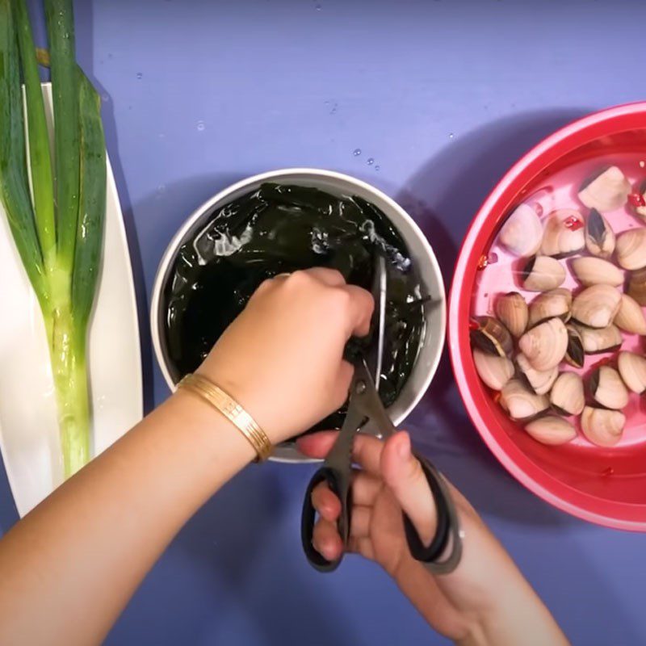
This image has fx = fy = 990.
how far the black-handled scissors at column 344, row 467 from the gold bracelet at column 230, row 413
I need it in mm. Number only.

114

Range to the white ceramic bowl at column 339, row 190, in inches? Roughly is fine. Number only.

27

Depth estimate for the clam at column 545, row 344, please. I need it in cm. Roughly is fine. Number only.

75

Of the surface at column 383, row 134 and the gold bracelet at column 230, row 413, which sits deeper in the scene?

surface at column 383, row 134

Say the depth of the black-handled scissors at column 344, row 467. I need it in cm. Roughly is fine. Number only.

65

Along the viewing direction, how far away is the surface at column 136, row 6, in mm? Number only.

725

